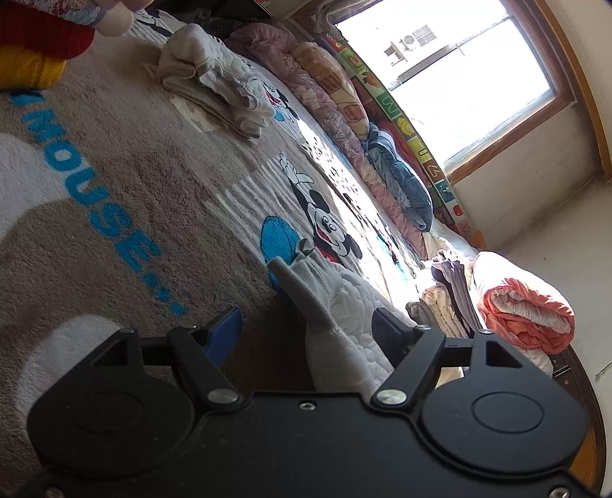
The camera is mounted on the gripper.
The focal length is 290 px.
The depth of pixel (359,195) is 96 cm.
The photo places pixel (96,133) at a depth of 17 cm.
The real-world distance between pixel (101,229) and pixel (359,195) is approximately 89 cm.
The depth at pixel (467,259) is 141 cm.
